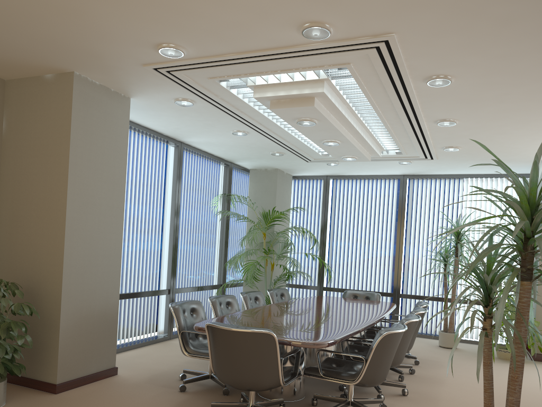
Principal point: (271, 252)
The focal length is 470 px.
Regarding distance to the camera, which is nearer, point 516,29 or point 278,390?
point 516,29

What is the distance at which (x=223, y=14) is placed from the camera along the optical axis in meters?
3.15

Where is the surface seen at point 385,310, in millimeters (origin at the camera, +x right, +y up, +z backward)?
(1543, -771, -6316)

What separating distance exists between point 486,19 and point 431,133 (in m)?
2.90

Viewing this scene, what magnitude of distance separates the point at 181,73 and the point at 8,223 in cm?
232

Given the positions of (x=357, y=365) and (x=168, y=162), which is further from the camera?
(x=168, y=162)

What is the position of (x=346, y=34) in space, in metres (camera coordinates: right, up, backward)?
(0.54, 1.56, -3.32)

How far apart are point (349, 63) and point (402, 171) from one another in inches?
199

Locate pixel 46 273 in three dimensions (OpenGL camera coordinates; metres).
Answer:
(-2.16, -0.20, -4.49)

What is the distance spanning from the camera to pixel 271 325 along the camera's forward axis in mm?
4481

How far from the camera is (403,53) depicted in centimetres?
358

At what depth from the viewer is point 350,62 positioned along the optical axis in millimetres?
3817

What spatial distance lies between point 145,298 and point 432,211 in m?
5.44

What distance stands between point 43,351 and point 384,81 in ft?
13.3

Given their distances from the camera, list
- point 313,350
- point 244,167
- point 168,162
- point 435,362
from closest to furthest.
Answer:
point 313,350 → point 435,362 → point 168,162 → point 244,167

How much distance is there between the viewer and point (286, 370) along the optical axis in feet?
13.5

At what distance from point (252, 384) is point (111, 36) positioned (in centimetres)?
293

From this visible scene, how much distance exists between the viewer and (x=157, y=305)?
7.09 metres

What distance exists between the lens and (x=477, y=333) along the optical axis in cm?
842

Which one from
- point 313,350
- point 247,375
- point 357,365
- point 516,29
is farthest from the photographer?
point 313,350

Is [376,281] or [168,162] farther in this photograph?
[376,281]

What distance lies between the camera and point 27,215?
4.60 m

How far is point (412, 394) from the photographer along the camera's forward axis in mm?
5087
